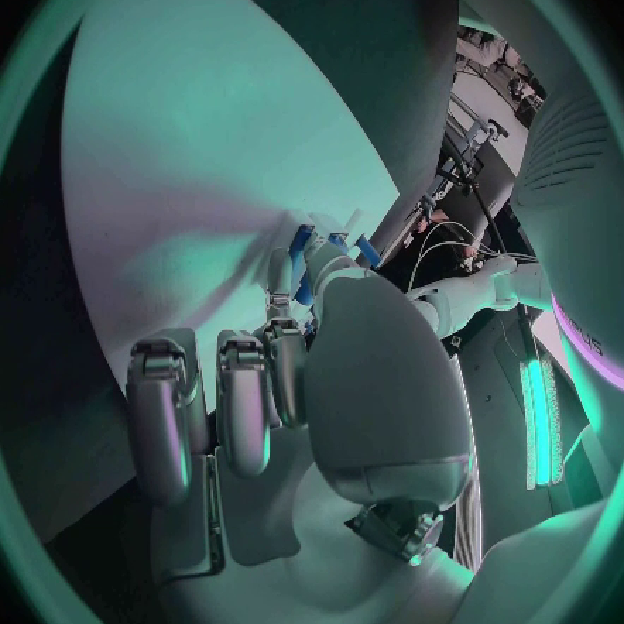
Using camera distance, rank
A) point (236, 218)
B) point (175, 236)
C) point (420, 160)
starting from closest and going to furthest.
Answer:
point (175, 236) → point (236, 218) → point (420, 160)

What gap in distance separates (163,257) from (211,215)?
0.086 feet

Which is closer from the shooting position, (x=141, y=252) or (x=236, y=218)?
(x=141, y=252)

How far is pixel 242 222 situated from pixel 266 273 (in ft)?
0.178

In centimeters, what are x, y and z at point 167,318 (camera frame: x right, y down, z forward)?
(-8.2, 0.3, 8.9)

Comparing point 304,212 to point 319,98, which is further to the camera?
point 304,212

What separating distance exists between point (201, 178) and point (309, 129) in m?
0.058

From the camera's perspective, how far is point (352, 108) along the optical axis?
8.7 cm

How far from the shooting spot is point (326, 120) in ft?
0.273

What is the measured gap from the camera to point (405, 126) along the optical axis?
0.485ft

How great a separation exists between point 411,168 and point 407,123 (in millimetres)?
141

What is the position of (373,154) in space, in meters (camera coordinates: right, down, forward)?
(0.055, -0.112, 0.141)

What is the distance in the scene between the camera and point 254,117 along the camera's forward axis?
0.057 metres

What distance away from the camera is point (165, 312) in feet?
0.280

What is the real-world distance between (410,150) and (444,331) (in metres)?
0.314

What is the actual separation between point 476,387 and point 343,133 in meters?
2.848

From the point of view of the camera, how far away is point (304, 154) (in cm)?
9.1

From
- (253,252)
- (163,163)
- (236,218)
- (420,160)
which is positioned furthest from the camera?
(420,160)

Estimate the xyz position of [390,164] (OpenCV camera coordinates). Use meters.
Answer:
(0.091, -0.137, 0.184)

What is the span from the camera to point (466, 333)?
2.274 meters

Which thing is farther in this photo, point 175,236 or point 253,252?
point 253,252

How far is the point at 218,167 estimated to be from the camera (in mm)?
61

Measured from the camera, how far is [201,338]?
0.130 m
